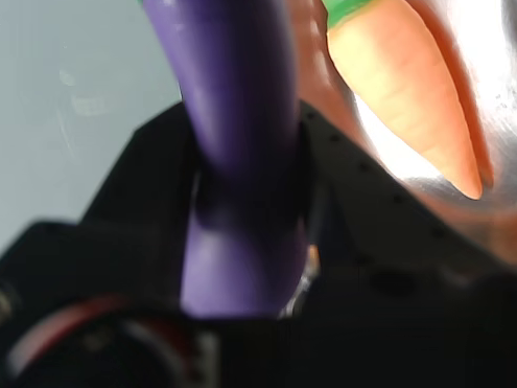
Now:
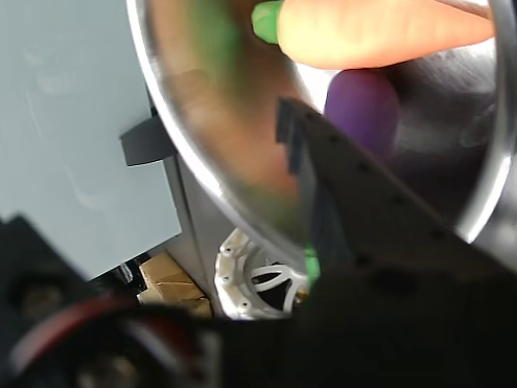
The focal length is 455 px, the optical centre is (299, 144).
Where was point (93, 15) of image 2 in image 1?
[129, 34]
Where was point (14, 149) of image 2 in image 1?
[45, 170]
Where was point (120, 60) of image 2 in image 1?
[157, 81]
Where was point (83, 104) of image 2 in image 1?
[118, 126]
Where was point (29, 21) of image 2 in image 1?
[61, 39]
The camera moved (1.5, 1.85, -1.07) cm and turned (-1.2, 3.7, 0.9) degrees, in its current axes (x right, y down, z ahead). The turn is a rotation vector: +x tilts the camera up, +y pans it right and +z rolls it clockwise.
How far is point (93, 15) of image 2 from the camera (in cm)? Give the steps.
In image 1: (129, 34)
Lens distortion: too large to triangulate
Depth ≈ 42.6 cm
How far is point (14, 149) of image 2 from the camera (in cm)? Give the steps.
In image 1: (45, 170)
Lens distortion: too large to triangulate
Depth ≈ 40.9 cm
